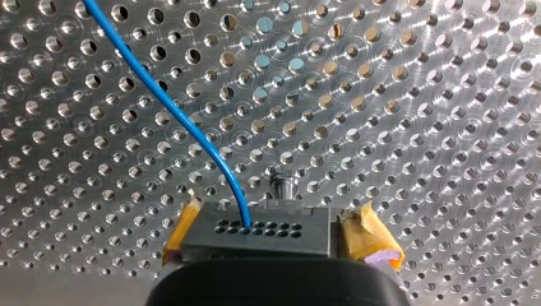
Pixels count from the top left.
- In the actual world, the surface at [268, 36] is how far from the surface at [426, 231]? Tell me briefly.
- 175 mm or so.
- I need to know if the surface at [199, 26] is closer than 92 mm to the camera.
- No.
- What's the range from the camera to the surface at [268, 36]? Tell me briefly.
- Depth: 218 mm.
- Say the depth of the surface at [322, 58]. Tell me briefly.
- Close to 222 mm.
